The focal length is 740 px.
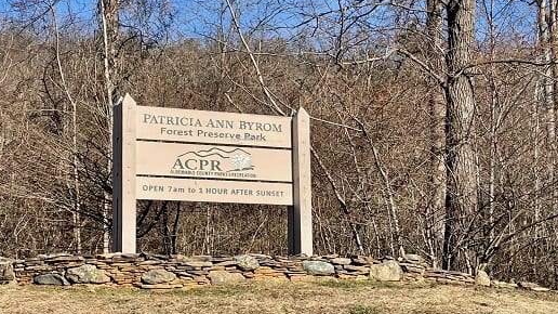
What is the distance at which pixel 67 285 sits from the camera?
25.8 feet

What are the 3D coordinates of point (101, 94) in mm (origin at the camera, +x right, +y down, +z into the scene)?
(-3051, -1068, 12544)

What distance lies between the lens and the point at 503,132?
31.4 feet

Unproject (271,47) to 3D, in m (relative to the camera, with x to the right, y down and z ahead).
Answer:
(-0.15, -2.25, 15.22)

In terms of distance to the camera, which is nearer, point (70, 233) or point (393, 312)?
point (393, 312)

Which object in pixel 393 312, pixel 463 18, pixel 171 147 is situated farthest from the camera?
pixel 463 18

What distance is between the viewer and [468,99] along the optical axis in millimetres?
9916

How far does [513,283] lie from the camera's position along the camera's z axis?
30.2 ft

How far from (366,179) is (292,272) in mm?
2233

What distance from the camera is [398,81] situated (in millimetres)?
11272

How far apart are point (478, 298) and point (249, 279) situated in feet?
8.12

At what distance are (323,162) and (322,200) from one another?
601mm

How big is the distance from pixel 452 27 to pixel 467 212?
2800 mm

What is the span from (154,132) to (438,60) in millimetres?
4377

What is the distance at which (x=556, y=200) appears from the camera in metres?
9.61

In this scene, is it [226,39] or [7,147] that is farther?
[226,39]

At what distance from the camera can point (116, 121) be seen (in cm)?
844

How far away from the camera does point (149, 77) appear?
42.9 ft

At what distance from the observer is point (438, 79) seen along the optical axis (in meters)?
9.95

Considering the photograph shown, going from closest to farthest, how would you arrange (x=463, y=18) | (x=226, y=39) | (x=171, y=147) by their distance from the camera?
(x=171, y=147), (x=463, y=18), (x=226, y=39)

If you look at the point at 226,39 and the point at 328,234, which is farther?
the point at 226,39

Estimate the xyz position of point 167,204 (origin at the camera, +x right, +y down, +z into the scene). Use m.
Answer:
(-1.86, 0.78, 12.18)

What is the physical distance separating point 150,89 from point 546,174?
264 inches
